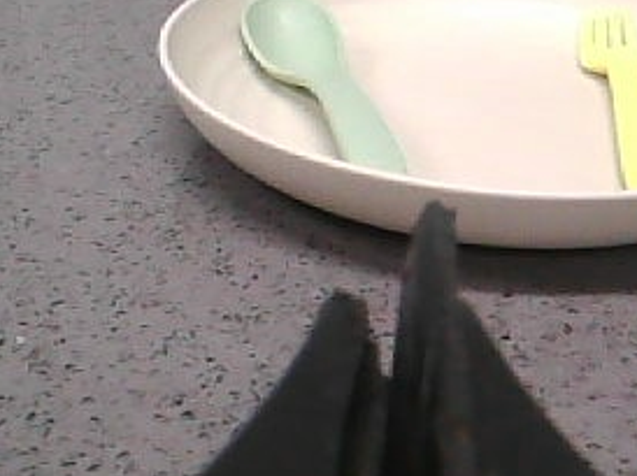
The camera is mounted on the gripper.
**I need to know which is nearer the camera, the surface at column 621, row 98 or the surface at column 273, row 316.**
the surface at column 273, row 316

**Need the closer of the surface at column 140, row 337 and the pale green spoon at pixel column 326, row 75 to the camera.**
the surface at column 140, row 337

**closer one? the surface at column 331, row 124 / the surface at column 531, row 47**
the surface at column 331, row 124

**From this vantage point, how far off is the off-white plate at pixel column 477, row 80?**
approximately 42.7 centimeters

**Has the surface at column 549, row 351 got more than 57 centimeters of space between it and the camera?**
nope

